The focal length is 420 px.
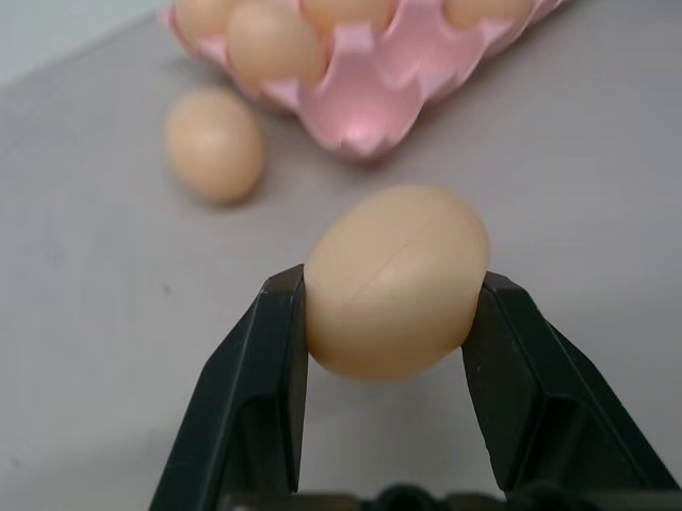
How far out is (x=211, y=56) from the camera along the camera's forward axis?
0.184 m

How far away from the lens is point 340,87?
180mm

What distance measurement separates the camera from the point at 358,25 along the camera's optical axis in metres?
0.181

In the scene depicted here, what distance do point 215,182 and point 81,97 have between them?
0.378 ft

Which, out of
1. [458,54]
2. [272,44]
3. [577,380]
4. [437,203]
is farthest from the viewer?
[458,54]

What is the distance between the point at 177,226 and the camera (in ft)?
0.541

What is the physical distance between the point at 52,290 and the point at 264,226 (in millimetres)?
80

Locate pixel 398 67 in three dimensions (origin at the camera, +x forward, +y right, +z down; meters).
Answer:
(0.194, 0.027, -0.089)

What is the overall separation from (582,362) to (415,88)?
0.137 meters

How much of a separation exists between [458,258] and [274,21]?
13.6 centimetres

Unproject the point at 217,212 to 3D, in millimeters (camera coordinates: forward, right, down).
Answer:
(169, -49, -19)

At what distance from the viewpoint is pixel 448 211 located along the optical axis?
8.6 cm

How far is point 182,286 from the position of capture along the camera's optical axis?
0.492 feet

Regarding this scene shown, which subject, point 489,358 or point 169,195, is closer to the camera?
point 489,358

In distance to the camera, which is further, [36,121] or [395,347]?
[36,121]

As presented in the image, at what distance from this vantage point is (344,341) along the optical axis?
8.1 cm

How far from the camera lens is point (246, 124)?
0.526ft

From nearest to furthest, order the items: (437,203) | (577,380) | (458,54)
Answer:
(577,380), (437,203), (458,54)

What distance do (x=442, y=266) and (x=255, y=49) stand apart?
13.1 centimetres

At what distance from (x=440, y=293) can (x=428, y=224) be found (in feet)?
0.047

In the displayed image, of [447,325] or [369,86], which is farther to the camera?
[369,86]

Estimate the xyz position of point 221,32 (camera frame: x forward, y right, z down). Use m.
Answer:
(0.180, -0.052, -0.099)

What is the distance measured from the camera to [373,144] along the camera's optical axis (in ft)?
0.522
